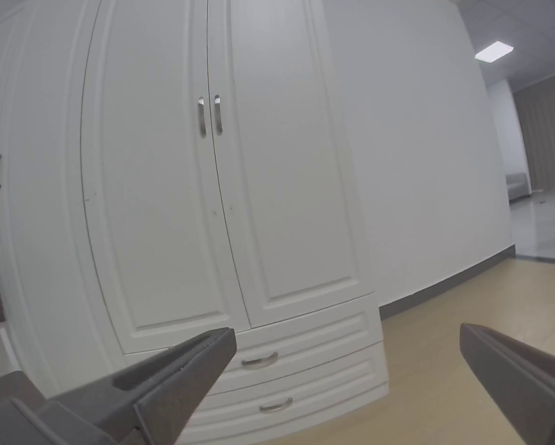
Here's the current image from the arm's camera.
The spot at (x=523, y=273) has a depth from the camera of 3.7 feet.
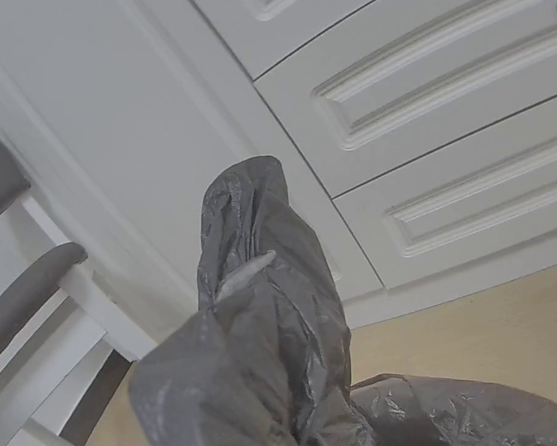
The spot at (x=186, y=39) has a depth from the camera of 1.2 feet.
